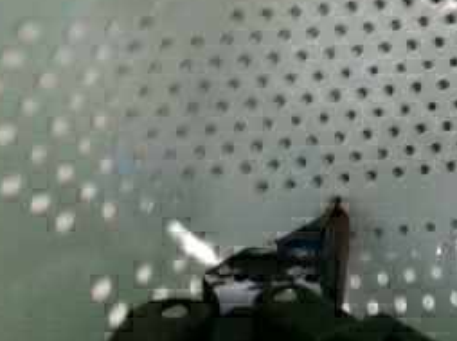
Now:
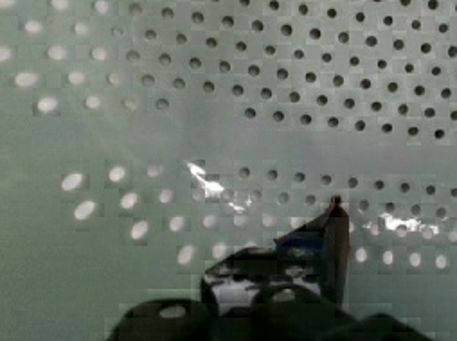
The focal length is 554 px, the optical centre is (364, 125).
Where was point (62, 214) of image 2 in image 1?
out of view
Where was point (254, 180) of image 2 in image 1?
out of view
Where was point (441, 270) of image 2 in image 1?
out of view
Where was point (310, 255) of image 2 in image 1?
on the gripper
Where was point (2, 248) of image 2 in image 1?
out of view
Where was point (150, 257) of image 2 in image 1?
out of view
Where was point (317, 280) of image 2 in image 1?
on the gripper
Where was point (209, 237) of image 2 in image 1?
out of view
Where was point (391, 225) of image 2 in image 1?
out of view
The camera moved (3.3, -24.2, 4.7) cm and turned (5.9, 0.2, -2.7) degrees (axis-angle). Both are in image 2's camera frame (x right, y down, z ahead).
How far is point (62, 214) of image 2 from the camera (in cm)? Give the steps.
Same point in image 1: out of view, so can't triangulate
Estimated depth ≈ 17.3 cm
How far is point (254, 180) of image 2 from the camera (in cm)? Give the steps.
Same point in image 1: out of view, so can't triangulate
Estimated depth ≈ 17.7 cm
